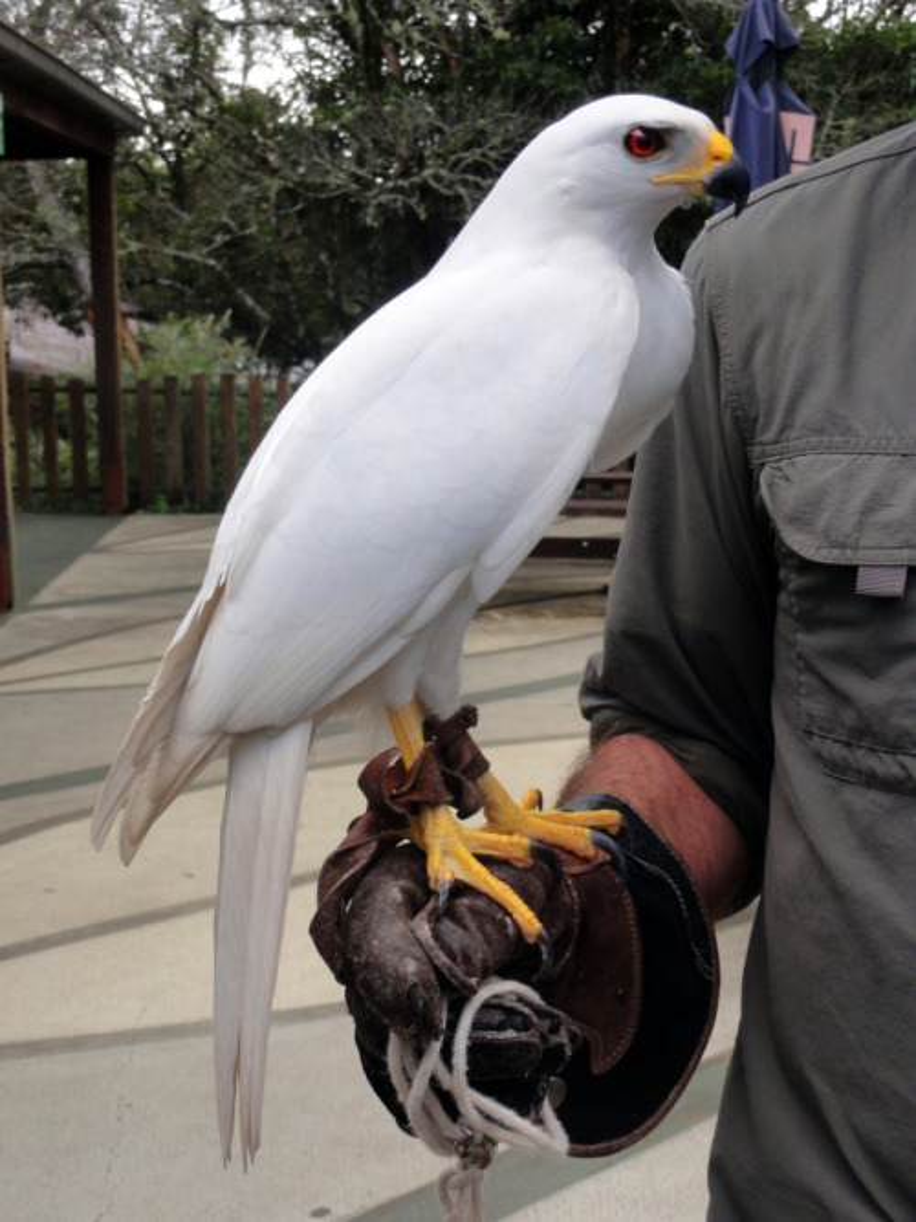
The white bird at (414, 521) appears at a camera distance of 0.86 m.
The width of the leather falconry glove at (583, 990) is 0.16 m.
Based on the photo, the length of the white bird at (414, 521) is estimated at 0.48 m.
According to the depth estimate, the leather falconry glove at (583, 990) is 0.88 m from the camera.
